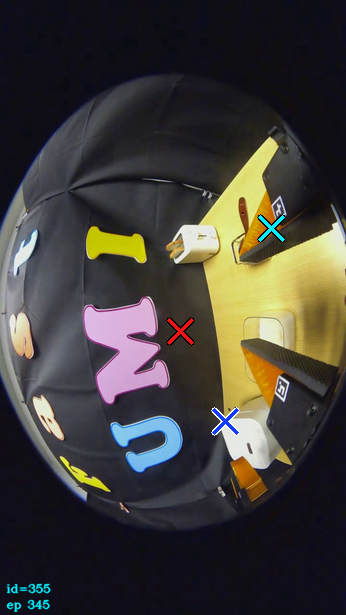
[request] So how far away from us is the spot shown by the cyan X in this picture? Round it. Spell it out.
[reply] Eight centimetres.
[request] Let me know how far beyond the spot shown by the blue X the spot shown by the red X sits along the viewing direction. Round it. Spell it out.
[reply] Twenty-six centimetres.
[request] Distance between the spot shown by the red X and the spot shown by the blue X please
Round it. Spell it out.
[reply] Thirty-nine centimetres.
